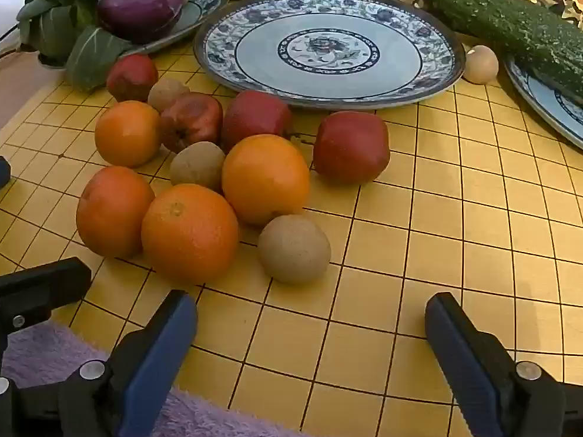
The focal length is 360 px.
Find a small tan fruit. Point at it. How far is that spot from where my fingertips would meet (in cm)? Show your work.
Where the fingertips would meet: at (315, 301), depth ~ 12.9 cm
Small tan fruit: at (293, 244), depth ~ 11.7 cm
Forward = object depth - fingertip depth = 11.7 - 12.9 = -1.2 cm
Right of the fingertips ~ -0.7 cm
Down from the fingertips ~ -2.3 cm
Total distance = sqrt(forward**2 + right**2 + down**2) = sqrt((-1.2)**2 + (-0.7)**2 + (-2.3)**2) = 2.7 cm
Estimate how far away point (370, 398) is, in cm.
10.2
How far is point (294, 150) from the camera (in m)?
0.131
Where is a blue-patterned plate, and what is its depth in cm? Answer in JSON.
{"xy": [312, 47], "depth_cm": 22.7}
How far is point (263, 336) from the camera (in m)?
0.116
